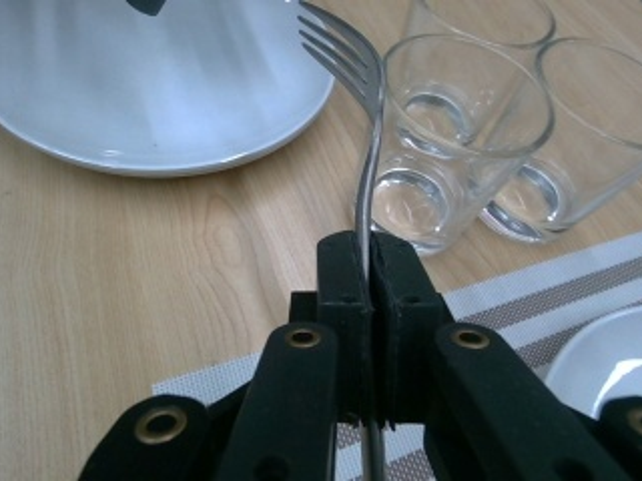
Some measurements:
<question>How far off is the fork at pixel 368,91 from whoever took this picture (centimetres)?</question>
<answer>Approximately 13.1 centimetres</answer>
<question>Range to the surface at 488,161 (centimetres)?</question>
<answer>Approximately 15.8 centimetres</answer>
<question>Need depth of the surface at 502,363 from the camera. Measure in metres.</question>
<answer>Approximately 0.064 metres</answer>
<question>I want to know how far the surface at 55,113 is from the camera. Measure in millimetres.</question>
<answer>Approximately 230 millimetres</answer>
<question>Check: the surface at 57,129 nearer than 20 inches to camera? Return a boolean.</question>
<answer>True</answer>
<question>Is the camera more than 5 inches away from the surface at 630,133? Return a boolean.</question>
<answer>True</answer>
